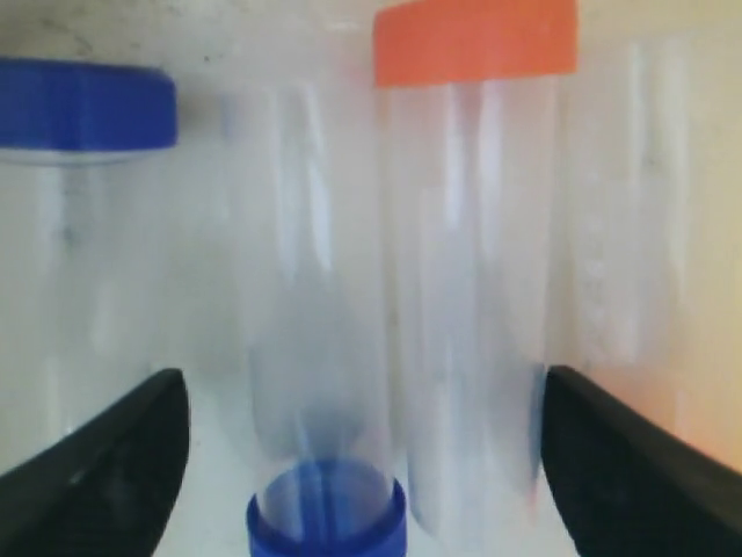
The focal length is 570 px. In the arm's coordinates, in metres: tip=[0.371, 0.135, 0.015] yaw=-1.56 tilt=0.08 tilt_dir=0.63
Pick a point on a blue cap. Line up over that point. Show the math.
Blue cap: pixel (75, 107)
Going straight down, the gripper lands at: (367, 395)
Offset right in the picture ≈ -0.042 m
Offset up in the picture ≈ 0.060 m
Picture right, in the arm's axes = (cos(yaw), sin(yaw)) = (cos(-1.56), sin(-1.56)) = (0.011, -1.000)
Picture up, in the arm's axes = (-sin(yaw), cos(yaw)) = (1.000, 0.011)
Move = offset right × picture right + offset up × picture up = -0.042 × (0.011, -1.000) + 0.060 × (1.000, 0.011) = (0.060, 0.043) m
Target = tip + move = (0.371, 0.135) + (0.060, 0.043) = (0.431, 0.178) m
Length of the move = √(0.060² + 0.043²) = 0.074 m
Lined up before moving (within 0.02 m)? 0.074 ≥ 0.02, so no
